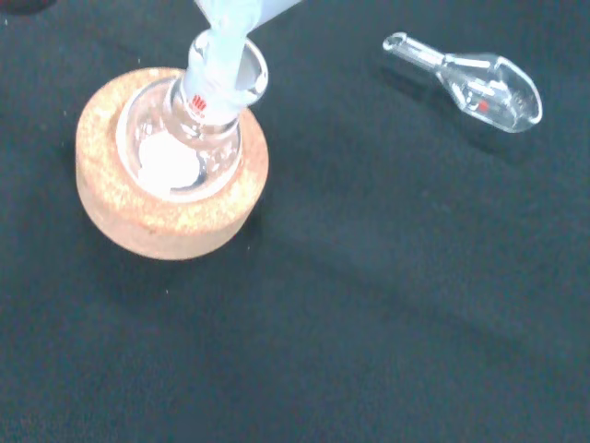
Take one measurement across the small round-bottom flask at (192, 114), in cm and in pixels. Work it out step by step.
True size ≈ 4.4 cm
Edges: (136, 94), (240, 132)
Size in pixels = √((240 − 136)² + (132 − 94)²) = 111 px
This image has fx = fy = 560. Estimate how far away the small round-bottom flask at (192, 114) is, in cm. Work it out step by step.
Distance = focal length × true size / size in pixels = 560 × 4.4 / 111 = 22.2 cm
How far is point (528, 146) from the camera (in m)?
0.355
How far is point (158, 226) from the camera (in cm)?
22.2
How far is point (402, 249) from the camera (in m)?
0.290
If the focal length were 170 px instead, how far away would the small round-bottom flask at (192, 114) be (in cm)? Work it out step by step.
Distance = focal length × true size / size in pixels = 170 × 4.4 / 111 = 6.7 cm
